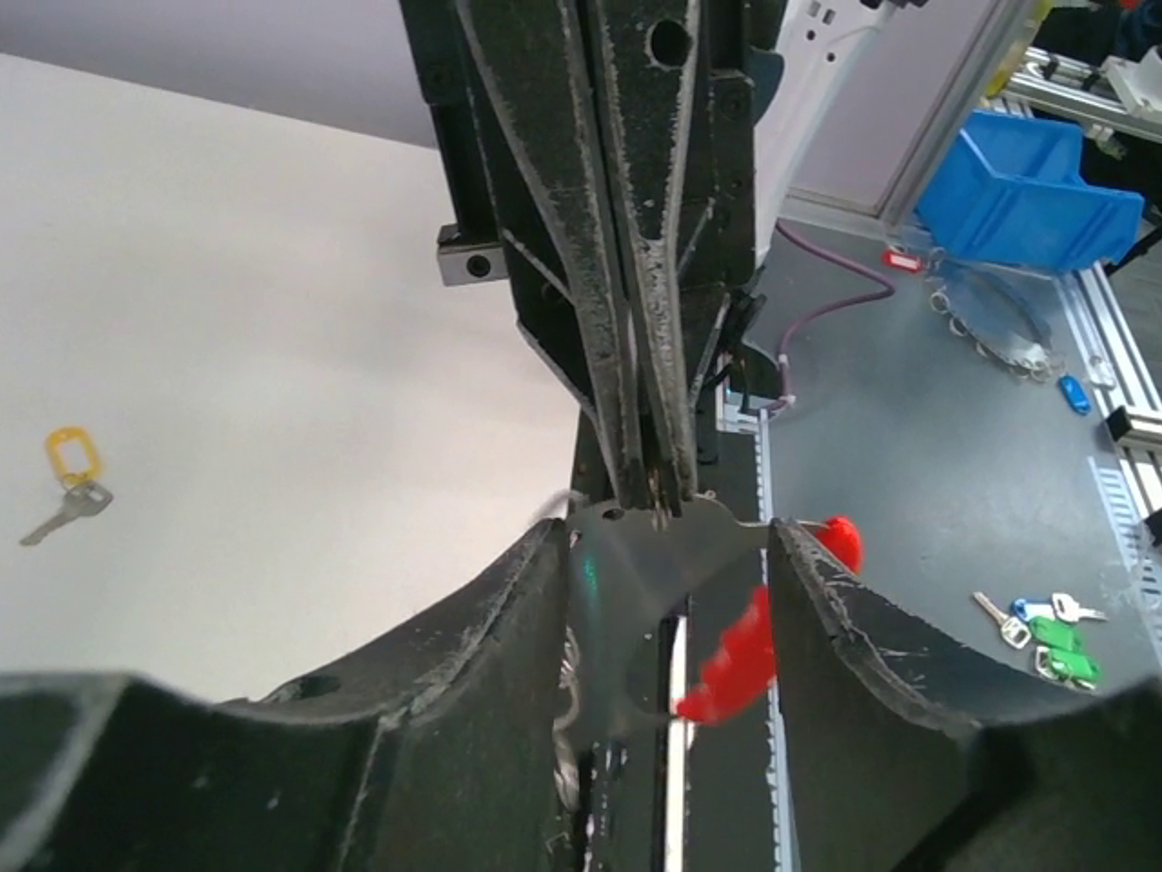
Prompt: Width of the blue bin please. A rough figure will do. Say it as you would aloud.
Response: Nine inches

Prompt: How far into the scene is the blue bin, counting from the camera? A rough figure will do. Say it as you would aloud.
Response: Thirty-three inches

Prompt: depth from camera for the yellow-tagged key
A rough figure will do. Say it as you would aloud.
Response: Twenty-one inches

